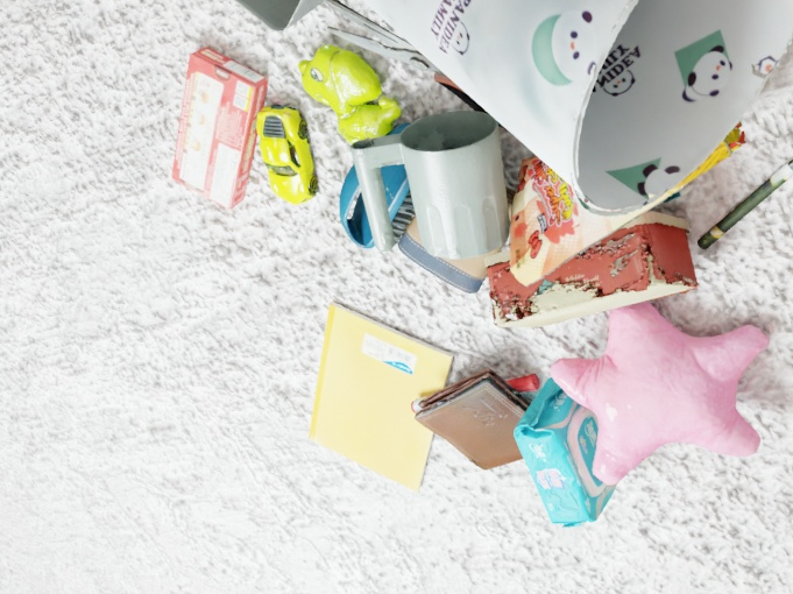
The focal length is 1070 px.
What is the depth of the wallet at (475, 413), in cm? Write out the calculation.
Edges: (411, 405), (528, 405)
True size across the view ≈ 11.7 cm
Apparent size = 528 − 411 = 117 px
Depth = focal length × true size / apparent size = 1070 × 11.7 / 117 = 107.0 cm
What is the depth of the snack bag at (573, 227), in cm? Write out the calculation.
Edges: (510, 271), (740, 126)
True size across the view ≈ 21.7 cm
Apparent size = √((740 − 510)² + (271 − 126)²) = 272 px
Depth = focal length × true size / apparent size = 1070 × 21.7 / 272 = 85.4 cm
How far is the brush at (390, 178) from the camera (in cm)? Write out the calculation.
Edges: (406, 123), (360, 246)
True size across the view ≈ 12.0 cm
Apparent size = √((406 − 360)² + (246 − 123)²) = 131 px
Depth = focal length × true size / apparent size = 1070 × 12.0 / 131 = 98.0 cm
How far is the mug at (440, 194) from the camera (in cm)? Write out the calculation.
Edges: (359, 185), (504, 185)
True size across the view ≈ 12.3 cm
Apparent size = 504 − 359 = 145 px
Depth = focal length × true size / apparent size = 1070 × 12.3 / 145 = 90.8 cm
